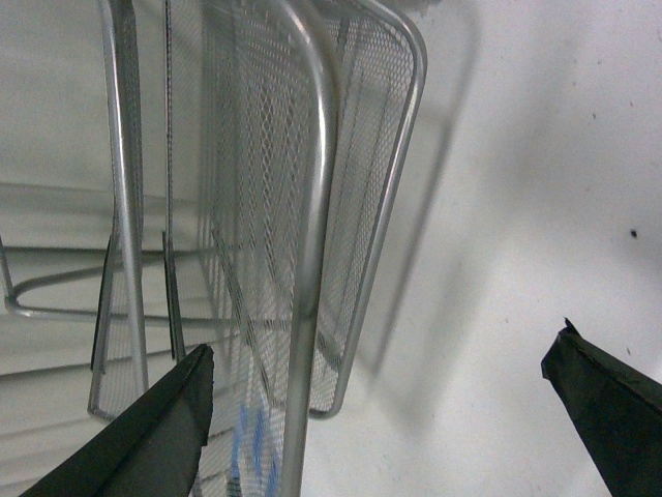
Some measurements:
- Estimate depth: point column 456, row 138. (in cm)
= 21.4
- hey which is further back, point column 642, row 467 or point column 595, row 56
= point column 595, row 56
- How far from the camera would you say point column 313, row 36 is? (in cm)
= 8.8
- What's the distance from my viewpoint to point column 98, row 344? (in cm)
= 31.7
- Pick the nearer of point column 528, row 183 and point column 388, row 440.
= point column 528, row 183
